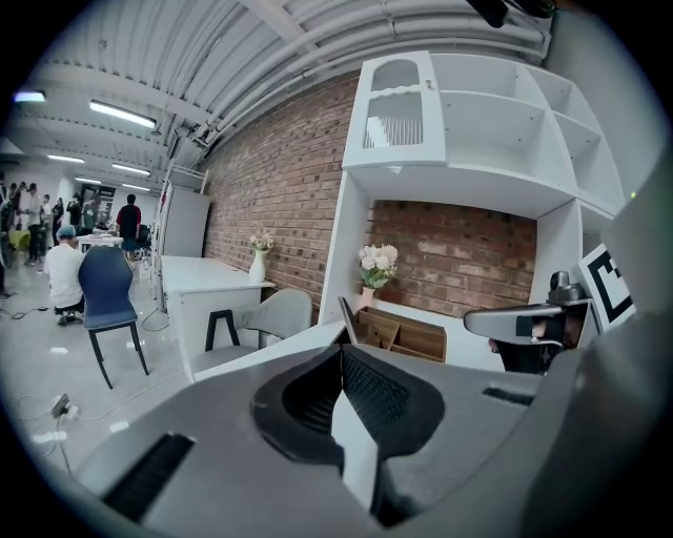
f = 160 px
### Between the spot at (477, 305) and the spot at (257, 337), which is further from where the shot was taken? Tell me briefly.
Looks like the spot at (257, 337).

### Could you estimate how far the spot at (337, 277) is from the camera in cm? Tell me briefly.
The camera is 52.0 centimetres from the spot at (337, 277).

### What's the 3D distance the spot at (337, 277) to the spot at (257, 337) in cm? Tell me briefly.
Roughly 78.9 centimetres.

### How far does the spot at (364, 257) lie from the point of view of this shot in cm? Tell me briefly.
49.1 centimetres, roughly.

